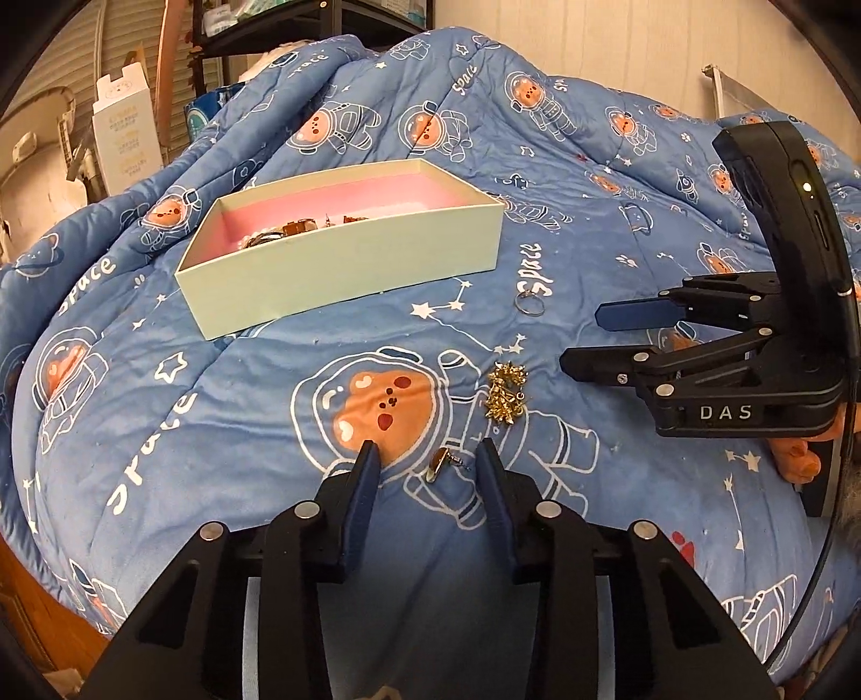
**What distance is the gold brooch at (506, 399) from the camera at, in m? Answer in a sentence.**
Along the camera's viewing axis, the gold brooch at (506, 399) is 0.139 m out.

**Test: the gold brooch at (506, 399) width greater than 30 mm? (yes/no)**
no

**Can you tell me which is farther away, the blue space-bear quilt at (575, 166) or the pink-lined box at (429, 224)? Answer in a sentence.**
Comparing the blue space-bear quilt at (575, 166) with the pink-lined box at (429, 224), the object at greater depth is the blue space-bear quilt.

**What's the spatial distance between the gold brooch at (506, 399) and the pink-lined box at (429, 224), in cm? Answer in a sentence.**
Between the gold brooch at (506, 399) and the pink-lined box at (429, 224), the distance is 10.7 cm.

